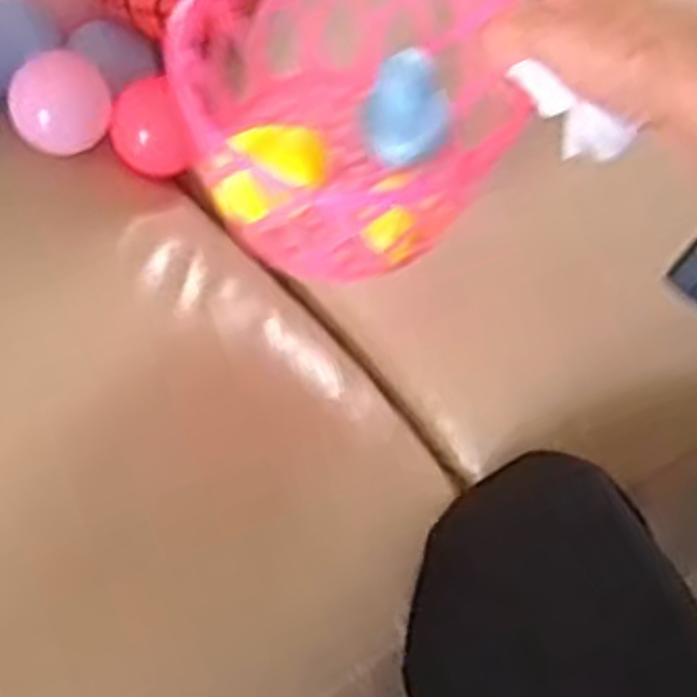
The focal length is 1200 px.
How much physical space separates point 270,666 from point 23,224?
0.269 meters

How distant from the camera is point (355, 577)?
0.588 meters

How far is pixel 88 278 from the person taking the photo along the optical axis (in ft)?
2.107

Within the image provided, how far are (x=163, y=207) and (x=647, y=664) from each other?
13.47 inches

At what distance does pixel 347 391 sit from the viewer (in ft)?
2.030

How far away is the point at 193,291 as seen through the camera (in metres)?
0.642

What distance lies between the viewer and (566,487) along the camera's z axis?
564mm

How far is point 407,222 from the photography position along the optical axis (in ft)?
1.729

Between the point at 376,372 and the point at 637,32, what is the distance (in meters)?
0.236

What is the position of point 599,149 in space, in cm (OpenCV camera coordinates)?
(10.0, -7.8, 48.7)

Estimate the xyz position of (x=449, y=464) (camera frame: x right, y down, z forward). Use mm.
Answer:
(51, 60, 612)

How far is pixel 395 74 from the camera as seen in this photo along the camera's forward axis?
56.4cm

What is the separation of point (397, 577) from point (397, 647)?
3.5cm

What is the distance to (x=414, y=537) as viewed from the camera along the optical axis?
0.594 metres

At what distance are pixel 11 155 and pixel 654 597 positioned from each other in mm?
404

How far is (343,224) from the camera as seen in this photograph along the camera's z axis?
540mm

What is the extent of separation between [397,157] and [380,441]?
141 millimetres

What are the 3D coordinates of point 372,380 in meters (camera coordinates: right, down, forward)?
(0.012, 0.017, 0.619)
